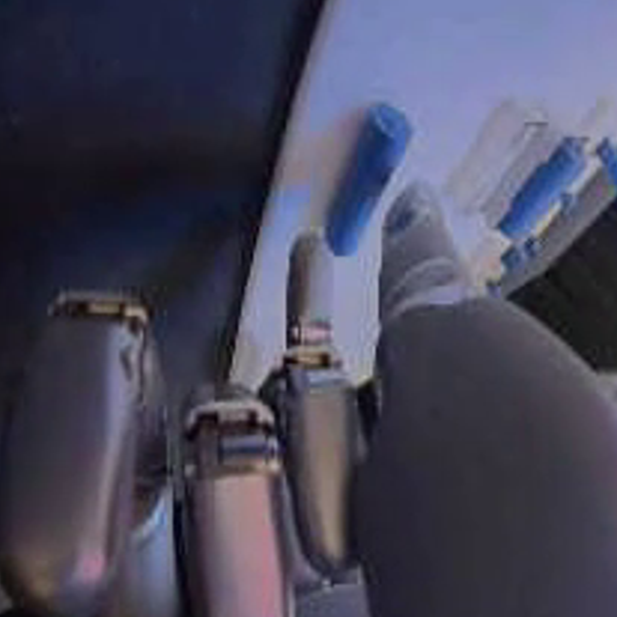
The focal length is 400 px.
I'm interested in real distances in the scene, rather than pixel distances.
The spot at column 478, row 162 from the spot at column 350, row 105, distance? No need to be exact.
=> 4 in
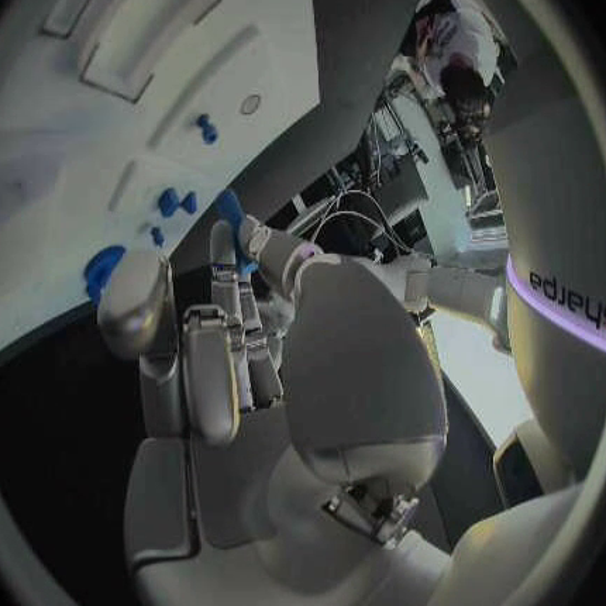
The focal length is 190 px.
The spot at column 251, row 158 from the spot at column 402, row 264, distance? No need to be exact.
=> 15 in
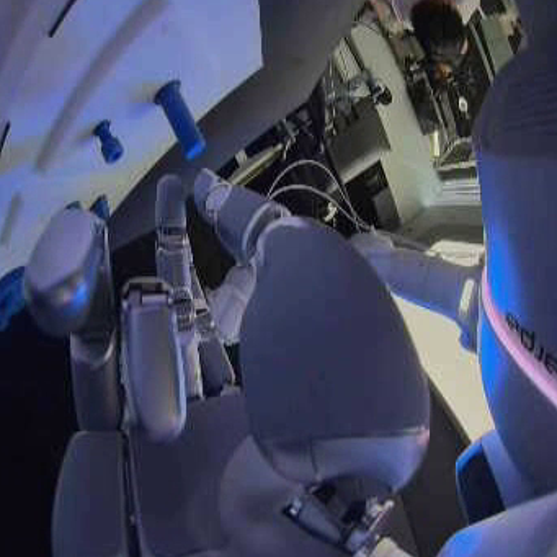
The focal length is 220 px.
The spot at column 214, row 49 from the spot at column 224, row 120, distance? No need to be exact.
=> 7 in
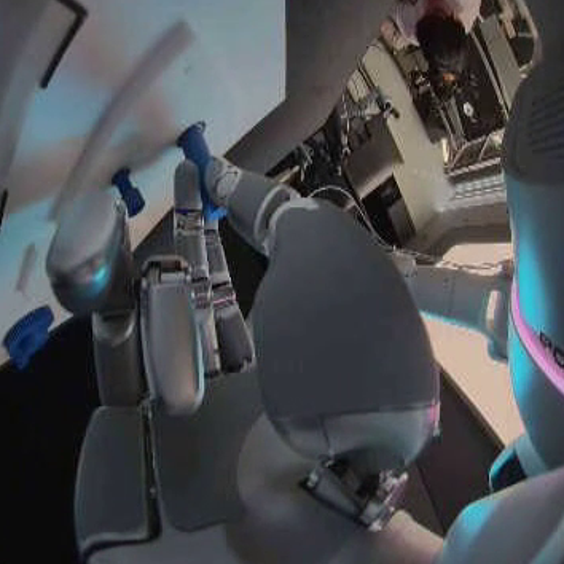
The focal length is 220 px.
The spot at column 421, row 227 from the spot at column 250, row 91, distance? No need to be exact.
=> 148 in
